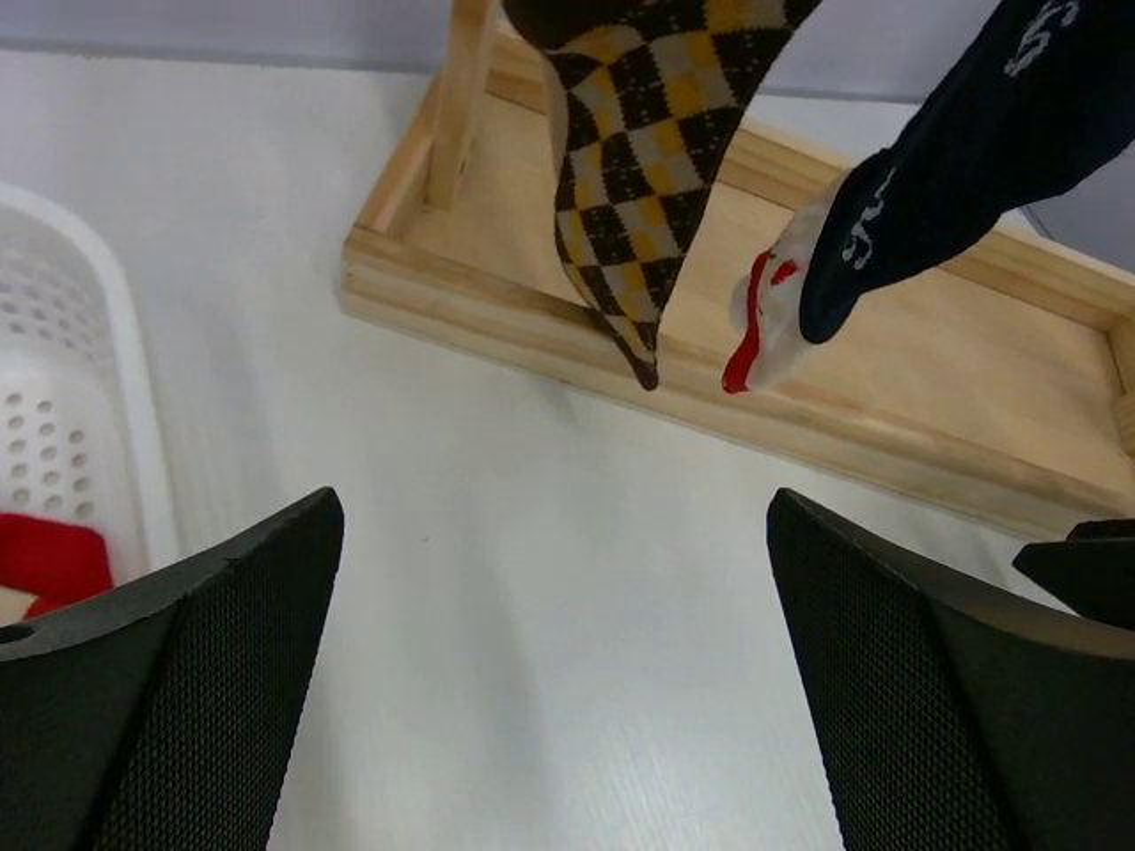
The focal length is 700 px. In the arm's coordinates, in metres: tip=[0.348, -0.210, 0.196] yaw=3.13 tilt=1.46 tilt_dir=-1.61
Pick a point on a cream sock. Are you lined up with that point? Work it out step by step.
Cream sock: at (774, 320)
Going straight down, the gripper lands at: (445, 696)
Gap right in the picture ≈ 0.082 m
Gap up in the picture ≈ 0.093 m
Picture right, in the arm's axes = (cos(yaw), sin(yaw)) = (cos(3.13), sin(3.13)) = (-1.000, 0.012)
Picture up, in the arm's axes = (-sin(yaw), cos(yaw)) = (-0.012, -1.000)
Move = gap right × picture right + gap up × picture up = 0.082 × (-1.000, 0.012) + 0.093 × (-0.012, -1.000) = (-0.083, -0.092) m
New position = tip + move = (0.348, -0.210) + (-0.083, -0.092) = (0.265, -0.302) m
Distance to move = √((-0.083)² + (-0.092)²) = 0.124 m
Lined up (within 0.02 m)? 0.124 ≥ 0.02, so no
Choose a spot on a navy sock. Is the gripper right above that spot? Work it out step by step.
Navy sock: at (958, 140)
Going straight down, the gripper lands at: (445, 696)
Gap right in the picture ≈ 0.084 m
Gap up in the picture ≈ 0.081 m
Picture right, in the arm's axes = (cos(yaw), sin(yaw)) = (cos(3.13), sin(3.13)) = (-1.000, 0.012)
Picture up, in the arm's axes = (-sin(yaw), cos(yaw)) = (-0.012, -1.000)
Move = gap right × picture right + gap up × picture up = 0.084 × (-1.000, 0.012) + 0.081 × (-0.012, -1.000) = (-0.085, -0.080) m
New position = tip + move = (0.348, -0.210) + (-0.085, -0.080) = (0.263, -0.290) m
Distance to move = √((-0.085)² + (-0.080)²) = 0.117 m
Lined up (within 0.02 m)? 0.117 ≥ 0.02, so no
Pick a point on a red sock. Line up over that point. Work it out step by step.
Red sock: at (45, 559)
Going straight down, the gripper lands at: (445, 696)
Gap right in the picture ≈ -0.151 m
Gap up in the picture ≈ 0.031 m
Picture right, in the arm's axes = (cos(yaw), sin(yaw)) = (cos(3.13), sin(3.13)) = (-1.000, 0.012)
Picture up, in the arm's axes = (-sin(yaw), cos(yaw)) = (-0.012, -1.000)
Move = gap right × picture right + gap up × picture up = -0.151 × (-1.000, 0.012) + 0.031 × (-0.012, -1.000) = (0.151, -0.033) m
New position = tip + move = (0.348, -0.210) + (0.151, -0.033) = (0.499, -0.243) m
Distance to move = √(0.151² + (-0.033)²) = 0.155 m
Lined up before moving (within 0.02 m)? 0.155 ≥ 0.02, so no
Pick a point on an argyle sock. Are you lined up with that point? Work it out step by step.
Argyle sock: at (646, 160)
Going straight down, the gripper lands at: (445, 696)
Gap right in the picture ≈ 0.034 m
Gap up in the picture ≈ 0.142 m
Picture right, in the arm's axes = (cos(yaw), sin(yaw)) = (cos(3.13), sin(3.13)) = (-1.000, 0.012)
Picture up, in the arm's axes = (-sin(yaw), cos(yaw)) = (-0.012, -1.000)
Move = gap right × picture right + gap up × picture up = 0.034 × (-1.000, 0.012) + 0.142 × (-0.012, -1.000) = (-0.036, -0.142) m
New position = tip + move = (0.348, -0.210) + (-0.036, -0.142) = (0.312, -0.352) m
Distance to move = √((-0.036)² + (-0.142)²) = 0.146 m
Lined up (within 0.02 m)? 0.146 ≥ 0.02, so no
